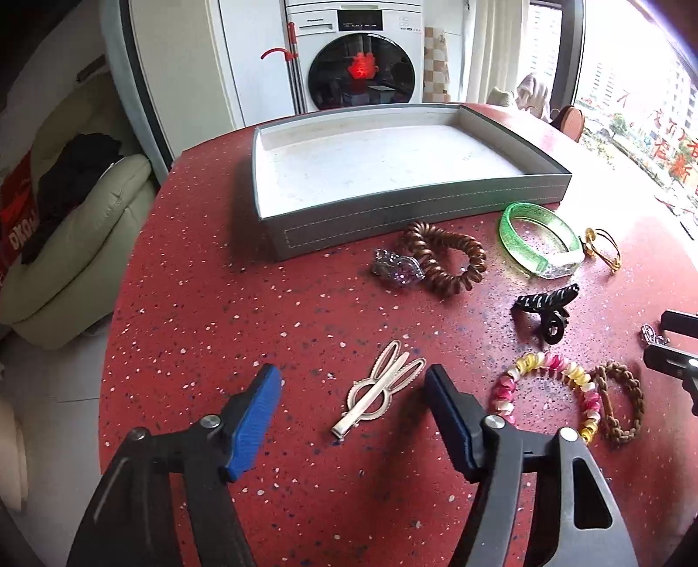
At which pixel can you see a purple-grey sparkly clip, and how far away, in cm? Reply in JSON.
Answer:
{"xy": [398, 266], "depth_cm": 15.0}

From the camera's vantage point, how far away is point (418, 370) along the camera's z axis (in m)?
0.127

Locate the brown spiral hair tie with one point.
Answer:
[445,257]

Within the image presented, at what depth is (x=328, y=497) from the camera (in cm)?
9.5

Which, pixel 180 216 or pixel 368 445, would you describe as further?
pixel 180 216

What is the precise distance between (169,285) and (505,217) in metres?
0.261

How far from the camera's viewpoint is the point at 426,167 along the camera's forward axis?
0.232m

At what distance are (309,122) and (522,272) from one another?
28.5 centimetres

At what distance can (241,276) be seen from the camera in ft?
0.565

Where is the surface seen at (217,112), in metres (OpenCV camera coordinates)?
(-0.450, -0.624, 0.662)

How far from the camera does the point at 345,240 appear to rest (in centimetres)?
17.6

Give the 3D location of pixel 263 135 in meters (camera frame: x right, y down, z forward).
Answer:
(-0.106, -0.196, 0.270)

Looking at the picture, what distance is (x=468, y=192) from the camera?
6.63 inches

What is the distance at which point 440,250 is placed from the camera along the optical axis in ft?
0.565

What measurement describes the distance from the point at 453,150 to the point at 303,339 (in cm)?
26.5

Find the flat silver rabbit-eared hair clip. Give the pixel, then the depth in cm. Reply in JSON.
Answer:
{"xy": [381, 386], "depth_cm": 12.2}

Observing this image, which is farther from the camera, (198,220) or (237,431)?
(198,220)

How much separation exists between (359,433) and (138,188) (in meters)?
0.974

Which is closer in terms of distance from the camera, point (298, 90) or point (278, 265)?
point (278, 265)

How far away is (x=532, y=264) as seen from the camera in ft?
0.504
